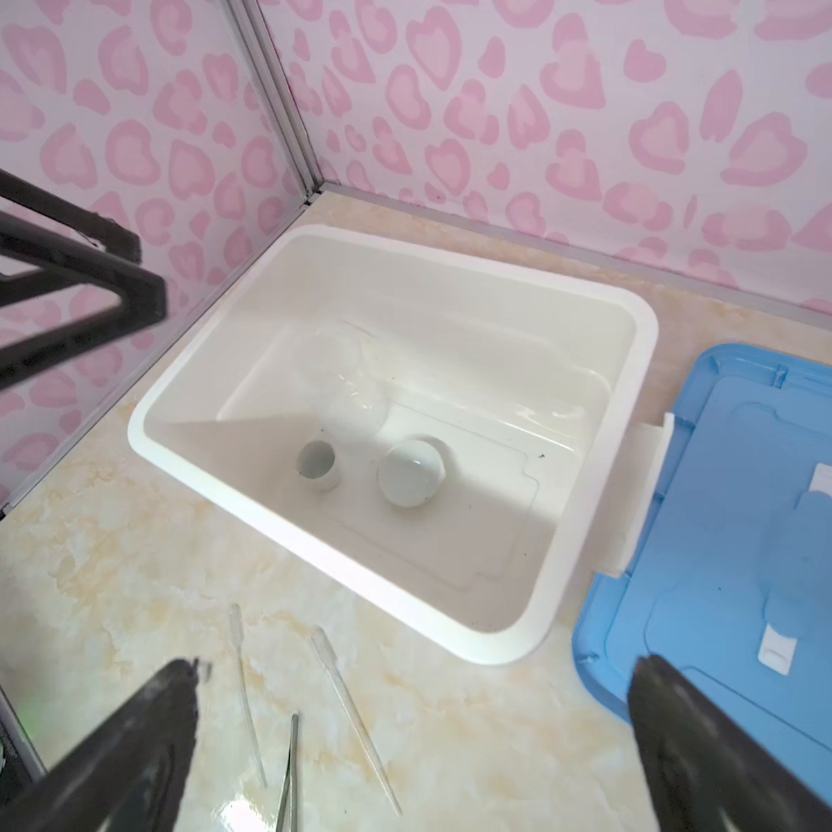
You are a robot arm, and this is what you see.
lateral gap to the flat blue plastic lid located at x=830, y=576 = 312 mm to the right
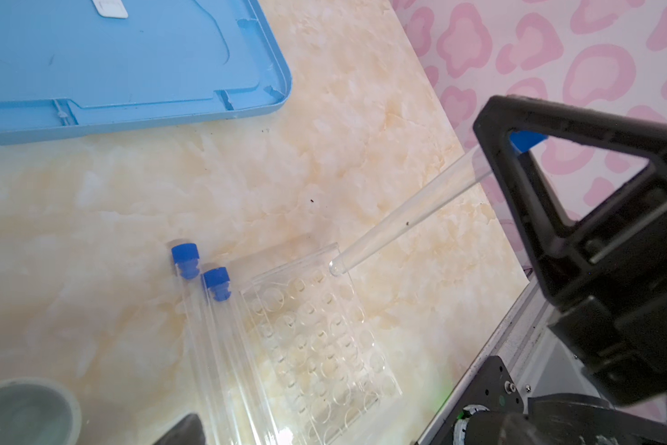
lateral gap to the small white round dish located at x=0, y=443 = 157 mm to the left
